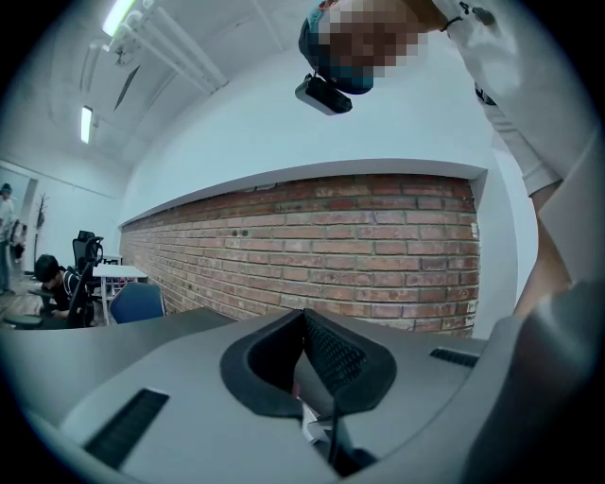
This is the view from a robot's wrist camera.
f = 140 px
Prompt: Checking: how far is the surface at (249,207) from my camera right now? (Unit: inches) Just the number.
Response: 27.5

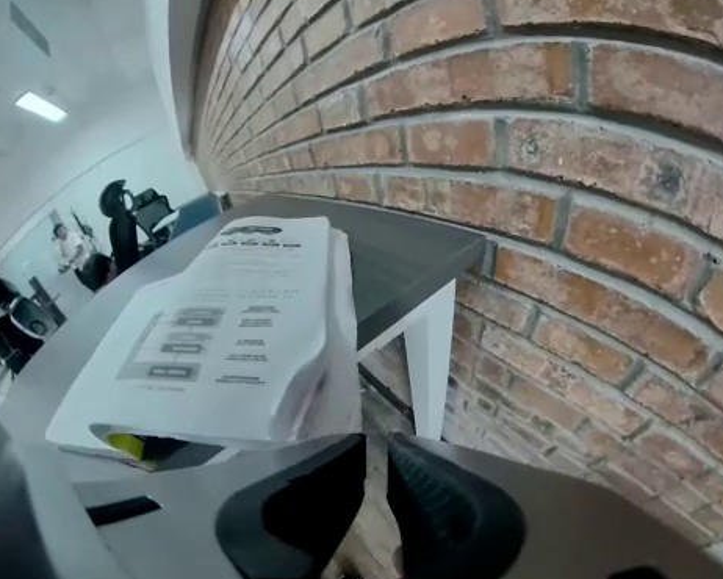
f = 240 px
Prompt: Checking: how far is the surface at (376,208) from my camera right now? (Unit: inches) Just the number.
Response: 13.6

